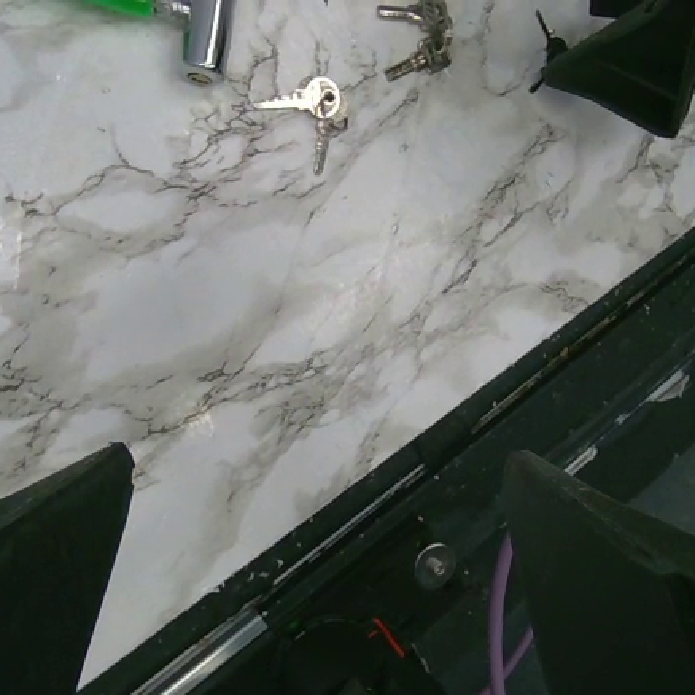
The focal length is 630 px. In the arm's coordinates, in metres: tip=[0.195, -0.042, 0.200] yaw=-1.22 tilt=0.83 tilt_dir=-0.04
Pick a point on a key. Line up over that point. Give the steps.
Key: pixel (431, 56)
Spot straight below the gripper: (193, 385)
Error right in the picture: about 0.134 m
Error up in the picture: about 0.177 m
Picture right, in the arm's axes = (cos(yaw), sin(yaw)) = (cos(-1.22), sin(-1.22)) = (0.344, -0.939)
Picture up, in the arm's axes = (-sin(yaw), cos(yaw)) = (0.939, 0.344)
Move = error right * picture right + error up * picture up = 0.134 * (0.344, -0.939) + 0.177 * (0.939, 0.344) = (0.212, -0.065) m
Goal = tip + move = (0.195, -0.042) + (0.212, -0.065) = (0.407, -0.107) m
Length of the move = sqrt(0.212^2 + (-0.065)^2) = 0.222 m
Already lined up (within 0.02 m)? 0.222 >= 0.02, so no
